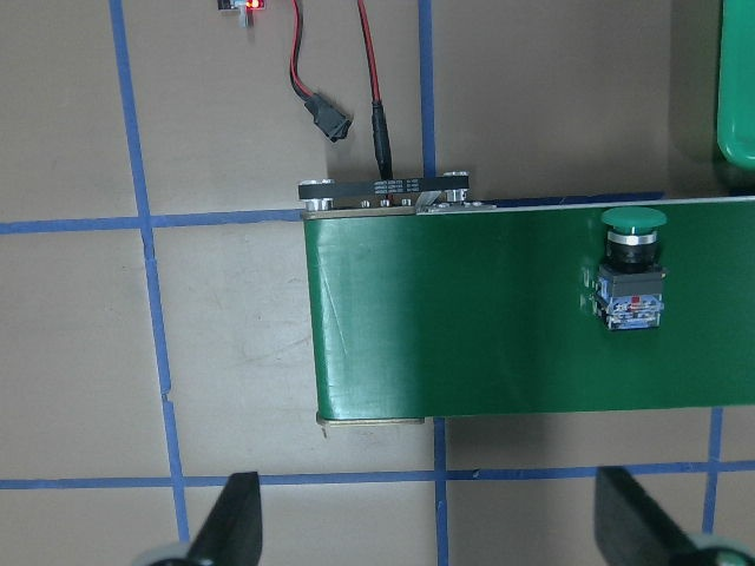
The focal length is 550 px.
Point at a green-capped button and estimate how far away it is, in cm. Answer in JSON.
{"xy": [625, 218], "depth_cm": 36.1}
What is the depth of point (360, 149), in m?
0.441
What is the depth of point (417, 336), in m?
0.394
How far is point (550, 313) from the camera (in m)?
0.389
